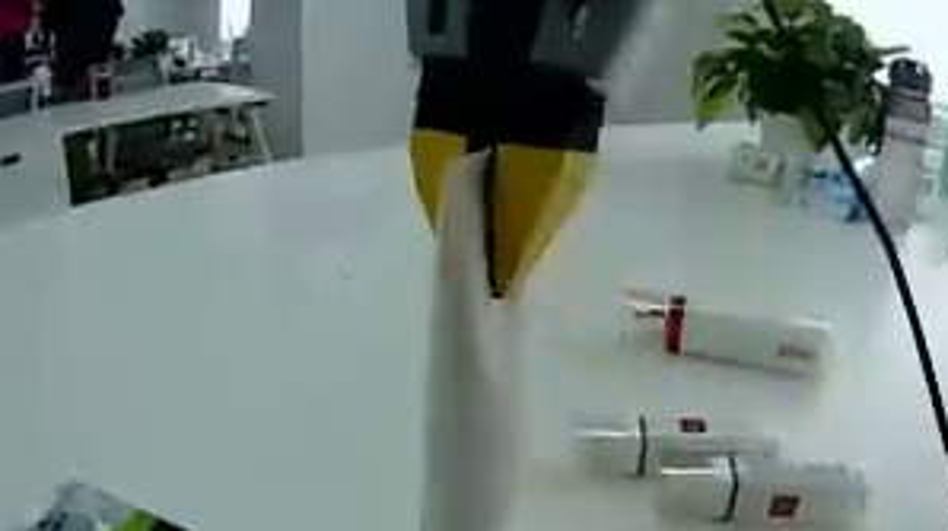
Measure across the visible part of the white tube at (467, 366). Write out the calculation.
Real size ≈ 2.8 cm
Opposite edges: (428, 366), (517, 368)
Size in the image = √((517 − 428)² + (368 − 366)²) = 89 px
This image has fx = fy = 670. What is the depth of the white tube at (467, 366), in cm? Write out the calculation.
Depth = focal length × real size ÷ size in the image = 670 × 2.8 ÷ 89 = 21.1 cm
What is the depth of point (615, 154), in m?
1.242
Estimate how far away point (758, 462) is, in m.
0.347
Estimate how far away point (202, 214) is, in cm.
80.8
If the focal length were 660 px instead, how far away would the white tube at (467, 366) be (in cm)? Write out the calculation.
Depth = focal length × real size ÷ size in the image = 660 × 2.8 ÷ 89 = 20.8 cm
